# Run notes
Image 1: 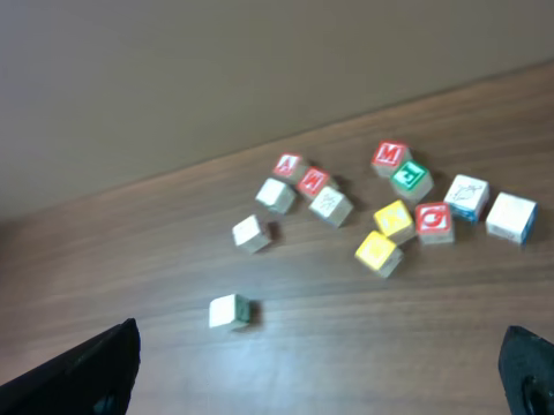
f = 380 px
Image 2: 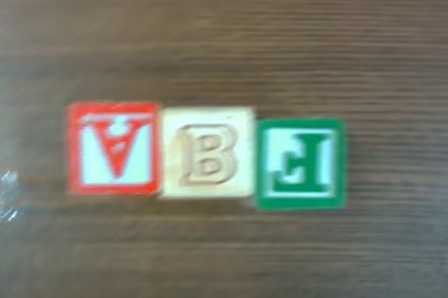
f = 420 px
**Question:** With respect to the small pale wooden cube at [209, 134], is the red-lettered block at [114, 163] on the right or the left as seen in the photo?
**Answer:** Left.

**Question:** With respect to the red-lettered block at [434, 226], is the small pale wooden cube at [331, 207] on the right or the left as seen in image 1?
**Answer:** Left.

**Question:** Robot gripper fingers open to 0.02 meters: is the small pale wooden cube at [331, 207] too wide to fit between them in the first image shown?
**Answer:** Yes.

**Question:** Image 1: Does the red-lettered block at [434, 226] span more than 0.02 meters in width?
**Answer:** Yes.

